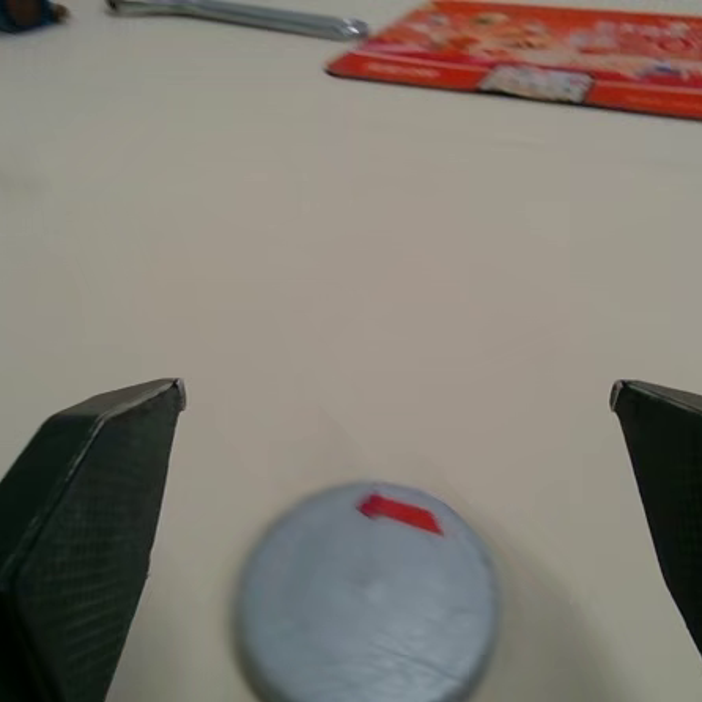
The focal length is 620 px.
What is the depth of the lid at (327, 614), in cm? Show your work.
Actual size ≈ 5.2 cm
Edge pixels: (232, 614), (499, 614)
Apparent size = 499 − 232 = 267 px
Depth = focal length × actual size ÷ apparent size = 620 × 5.2 ÷ 267 = 12.1 cm
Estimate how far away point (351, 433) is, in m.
0.161
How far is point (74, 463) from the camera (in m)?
0.065
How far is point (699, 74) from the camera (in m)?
0.427
